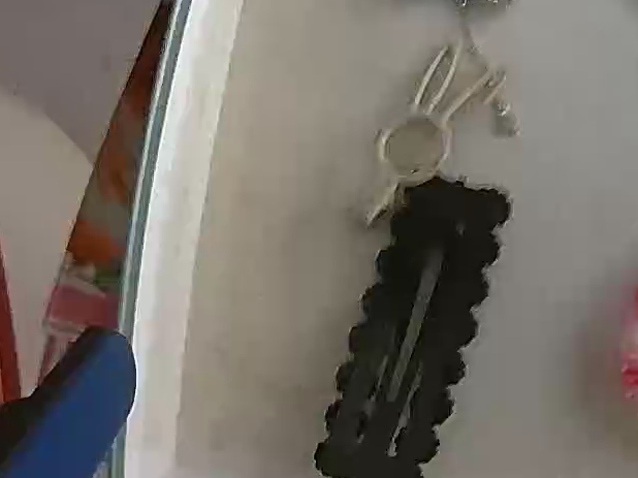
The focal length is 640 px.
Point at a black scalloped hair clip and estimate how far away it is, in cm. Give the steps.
Position in the image: (404, 363)
Endpoints: (361, 318), (462, 349)
Apparent span = √((462 − 361)² + (349 − 318)²) = 106 px
Real span ≈ 2.6 cm
Depth = focal length × real span ÷ apparent span = 640 × 2.6 ÷ 106 = 15.7 cm
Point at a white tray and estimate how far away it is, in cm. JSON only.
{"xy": [300, 42], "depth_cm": 17.8}
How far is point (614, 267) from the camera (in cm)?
15.4
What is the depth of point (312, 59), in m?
0.176
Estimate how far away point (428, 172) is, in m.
0.161
